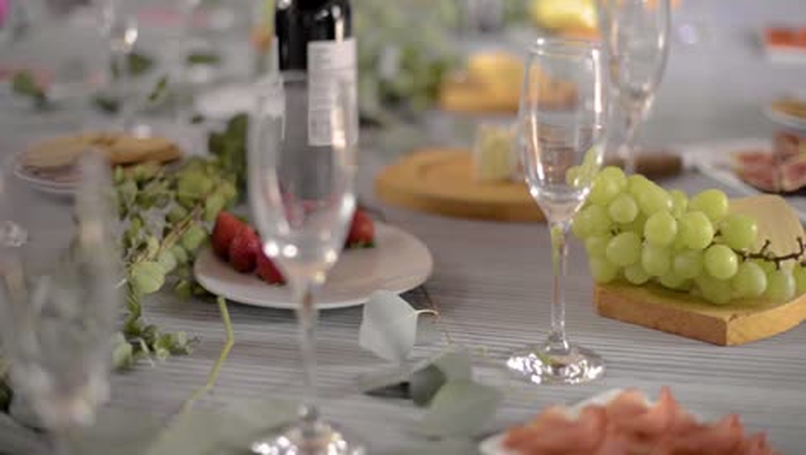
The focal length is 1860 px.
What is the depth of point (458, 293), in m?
1.38
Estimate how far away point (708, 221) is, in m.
1.29
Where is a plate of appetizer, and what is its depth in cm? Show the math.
Location: (343, 281)
Edge pixels: (193, 268), (431, 262)
Apparent size = sqrt((431 - 193)^2 + (268 - 262)^2) = 238 px
True size ≈ 17.5 cm
Depth = focal length * true size / apparent size = 1860 * 17.5 / 238 = 136.8 cm
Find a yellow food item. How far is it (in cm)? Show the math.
Location: (495, 154)
Edge pixels: (493, 180), (495, 126)
Apparent size = sqrt((495 - 493)^2 + (180 - 126)^2) = 54 px
True size ≈ 4.8 cm
Depth = focal length * true size / apparent size = 1860 * 4.8 / 54 = 165.3 cm
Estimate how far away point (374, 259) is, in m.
1.41
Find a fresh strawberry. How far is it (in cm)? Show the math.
Location: (224, 233)
Edge pixels: (219, 255), (229, 214)
Apparent size = sqrt((229 - 219)^2 + (255 - 214)^2) = 42 px
True size ≈ 3.2 cm
Depth = focal length * true size / apparent size = 1860 * 3.2 / 42 = 141.7 cm
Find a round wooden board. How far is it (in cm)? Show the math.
Location: (453, 188)
Edge pixels: (381, 173), (539, 209)
Apparent size = sqrt((539 - 381)^2 + (209 - 173)^2) = 162 px
True size ≈ 14.3 cm
Depth = focal length * true size / apparent size = 1860 * 14.3 / 162 = 164.2 cm
